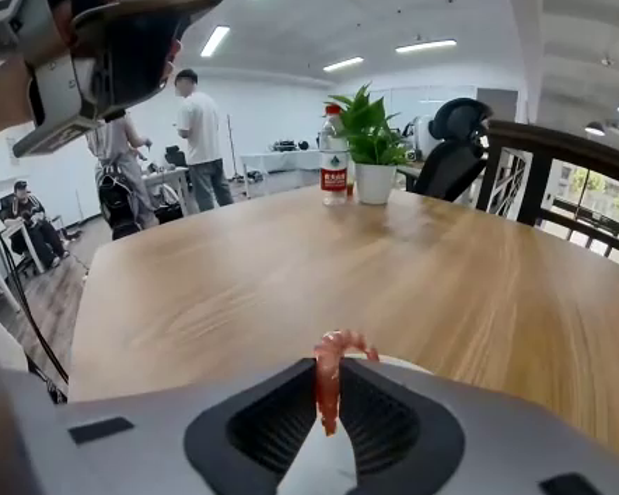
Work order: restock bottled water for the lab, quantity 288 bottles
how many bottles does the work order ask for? The work order asks for 288 bottles.
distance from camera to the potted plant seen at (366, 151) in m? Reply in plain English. Estimated at 0.459 metres.
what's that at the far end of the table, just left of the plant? It's a clear plastic bottle with a red cap and a red and white label.
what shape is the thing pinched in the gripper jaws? curved, like a hook
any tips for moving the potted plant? Grip it by the white pot and keep it upright so the leaves don't get crushed.
